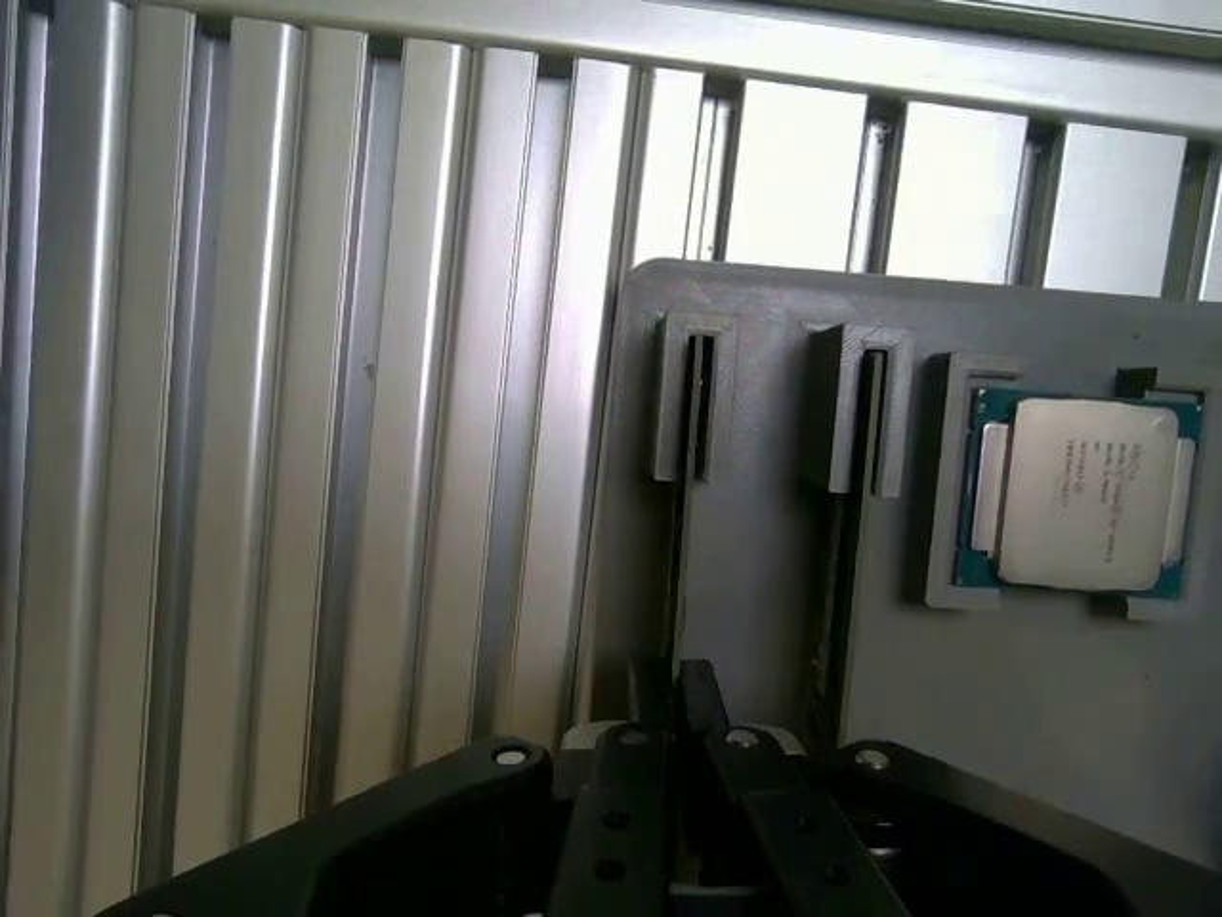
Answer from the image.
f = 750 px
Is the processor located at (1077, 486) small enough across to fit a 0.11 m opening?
yep
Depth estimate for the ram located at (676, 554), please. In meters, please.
The ram located at (676, 554) sits about 0.165 m away.
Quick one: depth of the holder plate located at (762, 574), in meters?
Looks like 0.178 m.
